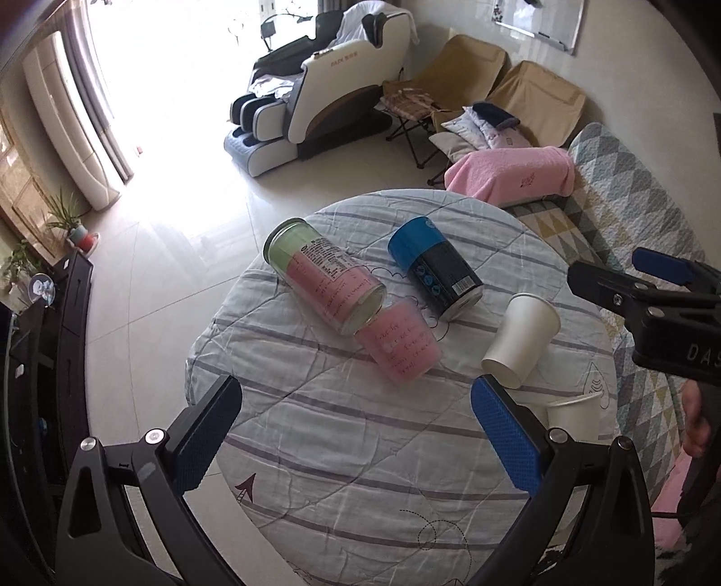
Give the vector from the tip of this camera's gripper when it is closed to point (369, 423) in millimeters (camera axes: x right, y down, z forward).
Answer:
(15, 92, 125)

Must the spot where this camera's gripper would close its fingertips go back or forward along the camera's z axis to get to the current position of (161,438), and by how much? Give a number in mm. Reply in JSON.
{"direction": "back", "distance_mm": 69}

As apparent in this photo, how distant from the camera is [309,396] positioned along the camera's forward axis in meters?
0.269

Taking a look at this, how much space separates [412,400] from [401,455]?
5.9 centimetres

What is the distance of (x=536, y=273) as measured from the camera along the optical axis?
34.6cm

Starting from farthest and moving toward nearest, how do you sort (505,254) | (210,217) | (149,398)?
(210,217) → (149,398) → (505,254)

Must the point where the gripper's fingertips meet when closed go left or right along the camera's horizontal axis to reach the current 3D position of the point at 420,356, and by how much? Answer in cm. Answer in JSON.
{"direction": "right", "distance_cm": 6.0}

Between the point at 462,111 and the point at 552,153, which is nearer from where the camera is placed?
the point at 552,153

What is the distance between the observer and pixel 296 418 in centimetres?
25.6

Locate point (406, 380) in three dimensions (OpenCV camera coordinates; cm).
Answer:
(4.8, 7.7, 24.4)

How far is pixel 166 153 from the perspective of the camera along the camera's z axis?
1.828 m

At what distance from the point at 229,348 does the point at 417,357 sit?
0.673 ft

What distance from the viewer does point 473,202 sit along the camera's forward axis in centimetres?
41.5

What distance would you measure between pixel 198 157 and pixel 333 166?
44.12 inches

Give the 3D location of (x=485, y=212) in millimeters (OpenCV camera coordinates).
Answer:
(214, -135, 400)

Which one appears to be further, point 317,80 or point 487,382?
point 317,80

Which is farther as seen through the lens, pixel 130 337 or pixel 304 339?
pixel 130 337

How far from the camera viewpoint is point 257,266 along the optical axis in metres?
0.350

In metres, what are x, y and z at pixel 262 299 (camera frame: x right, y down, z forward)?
(-0.109, 0.004, 0.321)

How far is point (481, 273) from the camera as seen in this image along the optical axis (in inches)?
13.63

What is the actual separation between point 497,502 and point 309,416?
228 mm

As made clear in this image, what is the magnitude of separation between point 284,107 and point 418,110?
2.485ft

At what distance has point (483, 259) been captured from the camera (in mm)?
358

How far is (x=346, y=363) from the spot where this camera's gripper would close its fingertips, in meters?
0.161

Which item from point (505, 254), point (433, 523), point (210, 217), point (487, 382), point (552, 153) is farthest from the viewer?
point (210, 217)

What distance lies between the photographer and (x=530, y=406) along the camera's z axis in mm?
256

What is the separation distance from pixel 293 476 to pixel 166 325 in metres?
1.169
